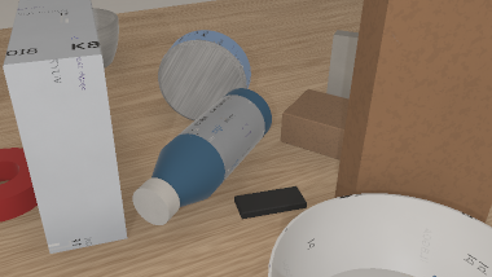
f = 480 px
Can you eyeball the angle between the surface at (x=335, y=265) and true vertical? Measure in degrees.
35°
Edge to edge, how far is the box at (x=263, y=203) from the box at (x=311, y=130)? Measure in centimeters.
5.9 cm
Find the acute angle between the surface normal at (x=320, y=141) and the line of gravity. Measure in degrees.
90°
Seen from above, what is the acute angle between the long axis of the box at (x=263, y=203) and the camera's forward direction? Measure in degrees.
73°
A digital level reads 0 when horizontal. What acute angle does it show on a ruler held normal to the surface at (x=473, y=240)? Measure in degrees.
9°
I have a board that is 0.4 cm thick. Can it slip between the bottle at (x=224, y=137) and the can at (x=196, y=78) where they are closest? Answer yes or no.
yes
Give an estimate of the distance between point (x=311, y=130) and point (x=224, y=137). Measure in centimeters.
9.2 cm
